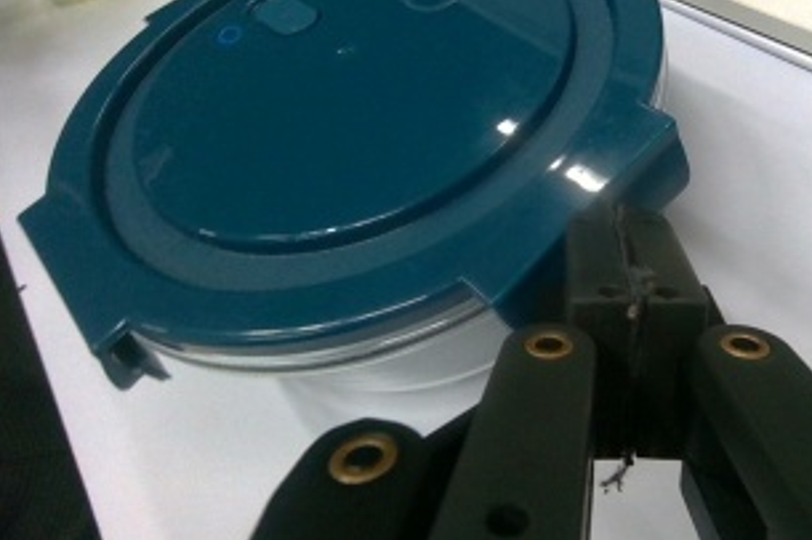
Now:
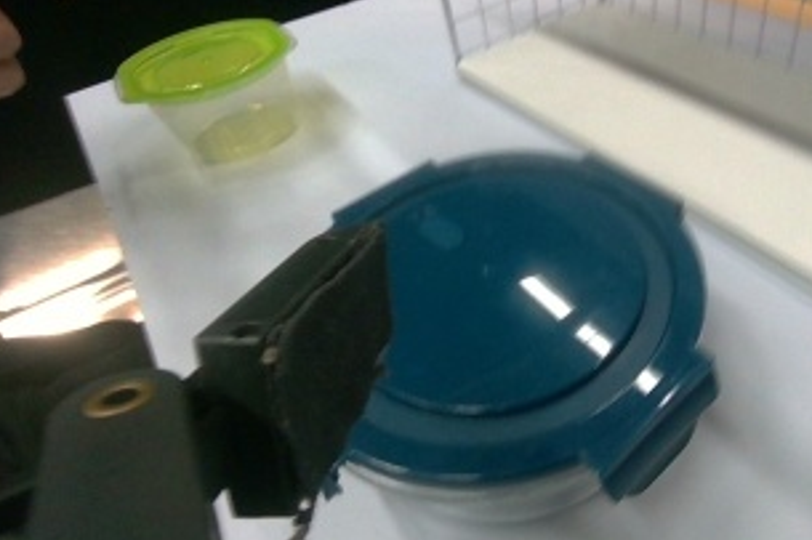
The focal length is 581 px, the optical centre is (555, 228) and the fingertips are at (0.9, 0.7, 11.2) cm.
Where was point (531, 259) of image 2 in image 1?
[407, 27]
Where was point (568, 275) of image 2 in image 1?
[460, 40]
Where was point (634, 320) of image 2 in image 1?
[557, 85]
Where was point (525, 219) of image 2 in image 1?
out of view
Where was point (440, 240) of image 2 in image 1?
[284, 23]
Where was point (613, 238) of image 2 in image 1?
out of view
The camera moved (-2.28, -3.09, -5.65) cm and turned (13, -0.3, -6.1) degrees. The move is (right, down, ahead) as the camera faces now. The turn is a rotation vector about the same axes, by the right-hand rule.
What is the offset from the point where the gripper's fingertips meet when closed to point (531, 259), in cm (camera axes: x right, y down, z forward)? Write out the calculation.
In image 1: (407, 27)
Lens distortion: small
With the camera's turn undone = (407, 27) rotated by (-13, 0.3, 6.1) degrees = (432, 153)
Parallax in y = 153 - 259 = -106 px
Pixels from centre = 153 - 228 = -75 px
Depth = (focal length × move down - pixels from centre × move ahead) / parallax = (581 × (-3.09) - (-75) × (-5.65)) / (-106) = (-1795.29 - 423.75) / (-106) = -2219.04 / (-106) = 20.9 cm
Right of the camera = (x - centre x) × depth / focal length = (531 - 555) × 20.9 / 581 = -0.9 cm
Down from the camera = (y - centre y) × depth / focal length = (259 - 228) × 20.9 / 581 = 1.1 cm
Offset = (right, down, depth) - fingertips = (-0.9, 1.1, 20.9) - (0.9, 0.7, 11.2) = (-1.8, 0.4, 9.7) cm
Is that point where the fingertips would close? no
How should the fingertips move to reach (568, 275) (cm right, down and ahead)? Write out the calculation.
In image 1: (460, 40)
Lens distortion: small
With the camera's turn undone = (460, 40) rotated by (-13, 0.3, 6.1) degrees = (480, 169)
Parallax in y = 169 - 275 = -106 px
Pixels from centre = 169 - 228 = -59 px
Depth = (focal length × move down - pixels from centre × move ahead) / parallax = (581 × (-3.09) - (-59) × (-5.65)) / (-106) = (-1795.29 - 333.35) / (-106) = -2128.64 / (-106) = 20.1 cm
Right of the camera = (x - centre x) × depth / focal length = (568 - 555) × 20.1 / 581 = 0.4 cm
Down from the camera = (y - centre y) × depth / focal length = (275 - 228) × 20.1 / 581 = 1.6 cm
Offset = (right, down, depth) - fingertips = (0.4, 1.6, 20.1) - (0.9, 0.7, 11.2) = (-0.5, 0.9, 8.9) cm
Is that point where the fingertips would close? no
